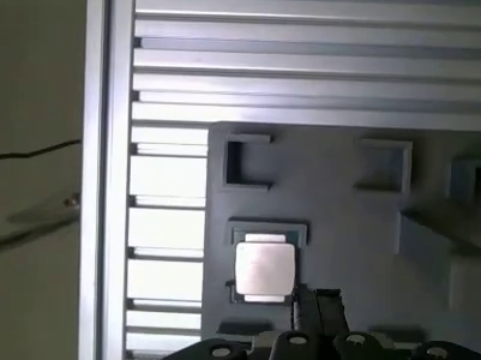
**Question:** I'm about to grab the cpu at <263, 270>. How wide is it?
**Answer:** Probably around 4.2 cm.

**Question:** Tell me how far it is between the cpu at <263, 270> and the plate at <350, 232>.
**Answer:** It comes to 7.0 cm.

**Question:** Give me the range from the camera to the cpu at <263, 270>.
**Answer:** Depth: 33.6 cm.

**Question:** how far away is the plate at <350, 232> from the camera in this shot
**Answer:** Roughly 35.0 cm.

